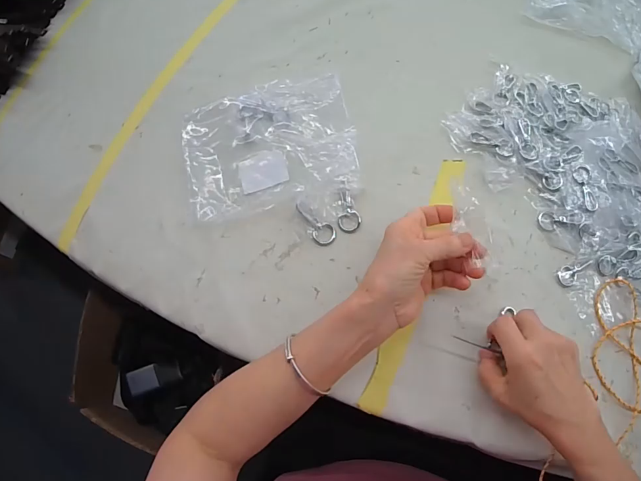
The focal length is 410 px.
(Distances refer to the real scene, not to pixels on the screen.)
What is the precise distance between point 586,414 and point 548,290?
5.40 inches

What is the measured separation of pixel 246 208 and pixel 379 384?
207mm

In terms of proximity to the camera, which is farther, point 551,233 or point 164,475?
point 551,233

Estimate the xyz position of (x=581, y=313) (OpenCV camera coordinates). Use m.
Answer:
(0.253, 0.077, 0.333)

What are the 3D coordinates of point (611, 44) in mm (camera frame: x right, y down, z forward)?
(394, -273, 402)

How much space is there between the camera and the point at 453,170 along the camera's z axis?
387mm

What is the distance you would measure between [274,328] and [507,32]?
1.485 feet

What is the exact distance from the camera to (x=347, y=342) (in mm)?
294

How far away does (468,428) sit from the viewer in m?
0.320

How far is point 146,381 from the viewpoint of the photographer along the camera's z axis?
67.9 centimetres

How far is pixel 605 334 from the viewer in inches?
12.57

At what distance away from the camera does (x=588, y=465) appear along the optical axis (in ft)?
0.770

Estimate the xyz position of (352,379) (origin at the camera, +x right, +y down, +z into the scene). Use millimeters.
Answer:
(26, 125, 346)

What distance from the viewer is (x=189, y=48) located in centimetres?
47.1

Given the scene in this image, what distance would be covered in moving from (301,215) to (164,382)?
50.5 cm

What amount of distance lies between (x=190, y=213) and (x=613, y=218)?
1.436ft

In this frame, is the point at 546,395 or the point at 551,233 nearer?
the point at 546,395

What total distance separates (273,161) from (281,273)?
11.5 centimetres

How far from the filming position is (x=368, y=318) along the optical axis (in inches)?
11.48

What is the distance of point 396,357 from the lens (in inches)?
13.54
